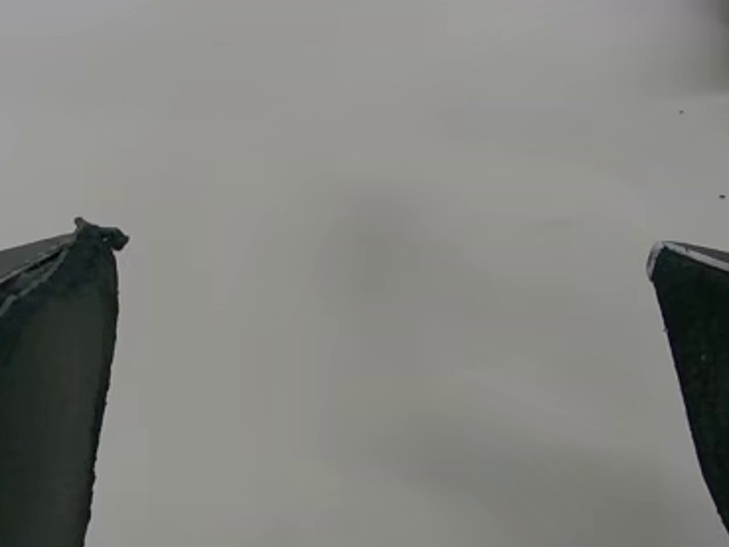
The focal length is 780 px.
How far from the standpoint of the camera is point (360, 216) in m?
0.165

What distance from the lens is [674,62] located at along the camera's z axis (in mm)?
147

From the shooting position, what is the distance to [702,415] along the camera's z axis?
90 mm

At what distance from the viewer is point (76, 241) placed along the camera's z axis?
87 millimetres

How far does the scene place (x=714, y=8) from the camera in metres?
0.147

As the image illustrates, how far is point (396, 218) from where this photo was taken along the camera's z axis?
0.530 feet
